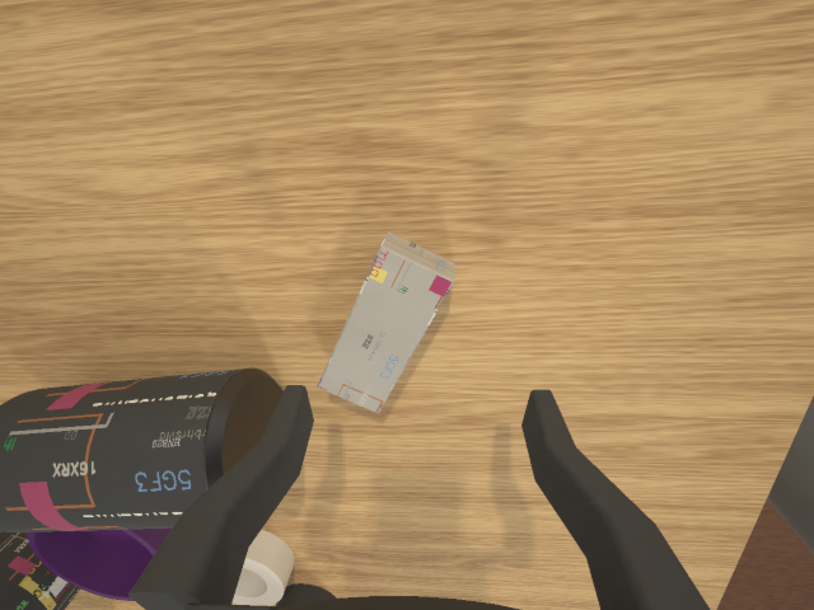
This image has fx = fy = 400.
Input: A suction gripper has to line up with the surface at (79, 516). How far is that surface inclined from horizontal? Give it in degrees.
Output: ~5 degrees
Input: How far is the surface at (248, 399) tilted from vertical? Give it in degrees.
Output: ~0 degrees
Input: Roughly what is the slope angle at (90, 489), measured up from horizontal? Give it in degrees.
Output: ~18 degrees
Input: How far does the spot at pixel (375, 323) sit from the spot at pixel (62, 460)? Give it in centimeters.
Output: ~13.5 cm
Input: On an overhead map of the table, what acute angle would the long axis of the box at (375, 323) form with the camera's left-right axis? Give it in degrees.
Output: ~65 degrees
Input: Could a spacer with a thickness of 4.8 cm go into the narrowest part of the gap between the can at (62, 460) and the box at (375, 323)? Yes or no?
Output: No
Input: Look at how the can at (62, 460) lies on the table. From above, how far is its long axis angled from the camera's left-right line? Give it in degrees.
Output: ~10 degrees
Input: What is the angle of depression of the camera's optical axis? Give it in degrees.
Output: ~64 degrees
